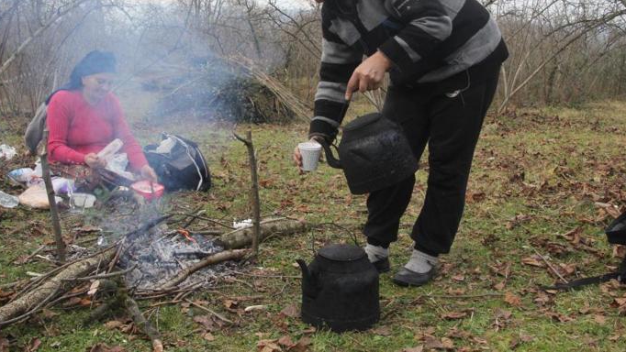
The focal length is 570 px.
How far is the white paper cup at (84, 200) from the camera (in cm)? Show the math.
Endpoints: (69, 199), (95, 201)
Actual span: about 19.2 cm
Span in pixels = sqrt((95 - 69)^2 + (201 - 199)^2) = 26 px
Distance from the camera = focal length * actual span / span in pixels = 570 * 19.2 / 26 = 420.9 cm
